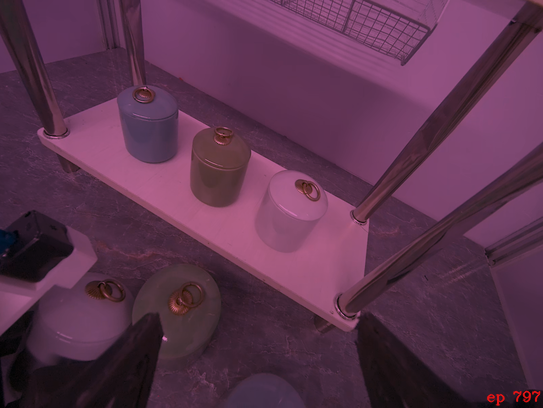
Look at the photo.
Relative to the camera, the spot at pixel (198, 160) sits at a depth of 27.0 cm.
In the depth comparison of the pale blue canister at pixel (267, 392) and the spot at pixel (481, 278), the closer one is the pale blue canister at pixel (267, 392).
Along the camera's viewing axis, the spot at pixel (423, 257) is 20.3 cm out.
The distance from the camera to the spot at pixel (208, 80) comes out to 61.5 cm.
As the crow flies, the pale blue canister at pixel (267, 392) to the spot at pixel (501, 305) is 54.0 cm.
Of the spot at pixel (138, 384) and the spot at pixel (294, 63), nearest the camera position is the spot at pixel (138, 384).
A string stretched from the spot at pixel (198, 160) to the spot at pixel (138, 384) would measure 22.3 cm.
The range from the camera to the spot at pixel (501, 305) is 49.0 cm.
